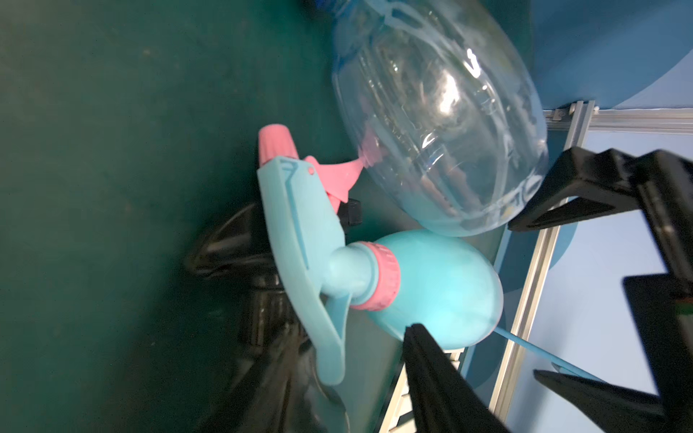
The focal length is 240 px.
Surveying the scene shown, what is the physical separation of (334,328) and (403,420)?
28.2 cm

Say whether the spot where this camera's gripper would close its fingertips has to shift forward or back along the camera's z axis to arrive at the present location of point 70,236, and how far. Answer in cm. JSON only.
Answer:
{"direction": "back", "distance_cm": 2.0}

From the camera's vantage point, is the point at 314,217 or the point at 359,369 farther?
the point at 359,369

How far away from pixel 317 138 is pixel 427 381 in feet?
0.369

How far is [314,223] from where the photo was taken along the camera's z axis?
3.95 inches

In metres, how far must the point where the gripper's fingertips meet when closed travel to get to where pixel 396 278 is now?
0.046

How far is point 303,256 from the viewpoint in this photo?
0.300ft

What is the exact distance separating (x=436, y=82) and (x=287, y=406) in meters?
0.121

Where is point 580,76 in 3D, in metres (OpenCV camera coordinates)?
(0.472, -0.242, 0.488)

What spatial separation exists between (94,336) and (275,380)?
6.8 cm

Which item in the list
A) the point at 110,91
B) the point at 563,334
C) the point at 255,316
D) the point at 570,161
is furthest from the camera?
the point at 563,334

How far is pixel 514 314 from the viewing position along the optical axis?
0.511 metres

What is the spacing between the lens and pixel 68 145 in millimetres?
71

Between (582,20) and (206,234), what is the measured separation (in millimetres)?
609

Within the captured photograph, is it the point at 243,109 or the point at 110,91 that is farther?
the point at 243,109

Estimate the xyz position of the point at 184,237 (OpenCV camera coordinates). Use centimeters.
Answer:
(-6.6, 1.2, 9.8)

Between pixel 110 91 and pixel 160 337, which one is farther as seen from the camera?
pixel 160 337

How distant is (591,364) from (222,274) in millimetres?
675

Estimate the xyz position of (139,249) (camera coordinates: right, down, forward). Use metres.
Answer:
(-0.076, 0.015, 0.088)

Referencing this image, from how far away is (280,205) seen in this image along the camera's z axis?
0.307 ft

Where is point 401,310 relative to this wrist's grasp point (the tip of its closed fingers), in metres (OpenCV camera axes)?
(0.031, 0.007, 0.047)

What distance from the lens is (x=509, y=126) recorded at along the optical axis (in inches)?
3.96

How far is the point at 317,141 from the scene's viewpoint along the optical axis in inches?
5.36

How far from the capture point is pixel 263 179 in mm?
97

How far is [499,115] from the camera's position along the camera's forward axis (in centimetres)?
9.8

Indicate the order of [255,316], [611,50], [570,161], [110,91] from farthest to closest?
[611,50], [570,161], [255,316], [110,91]

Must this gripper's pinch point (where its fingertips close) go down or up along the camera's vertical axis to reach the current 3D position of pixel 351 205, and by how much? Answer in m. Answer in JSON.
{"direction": "up", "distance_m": 0.051}
